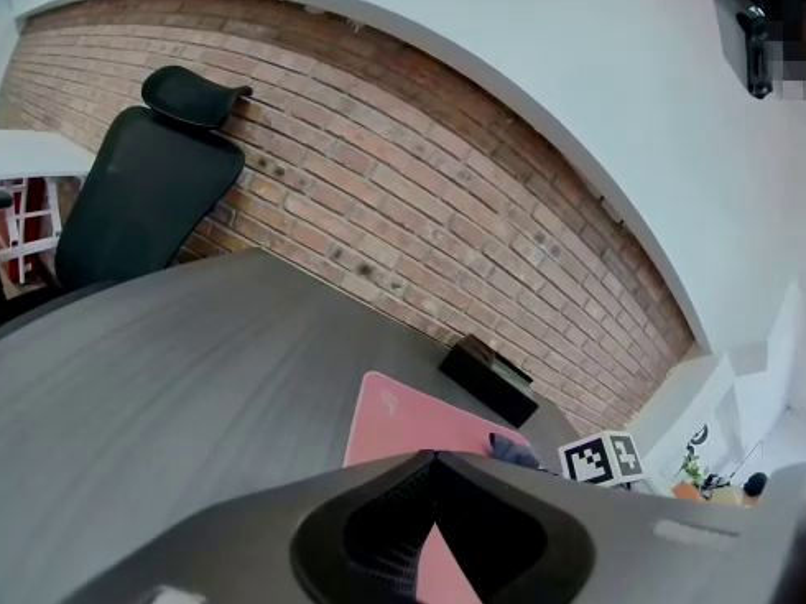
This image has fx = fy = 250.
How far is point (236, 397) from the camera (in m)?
0.23
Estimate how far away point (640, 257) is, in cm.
73.5
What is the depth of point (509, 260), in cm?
69.8
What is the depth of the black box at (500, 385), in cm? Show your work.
Physical size ≈ 24.4 cm
Endpoints: (453, 349), (534, 411)
Apparent size = √((534 − 453)² + (411 − 349)²) = 102 px
Depth = focal length × physical size / apparent size = 250 × 24.4 / 102 = 59.8 cm
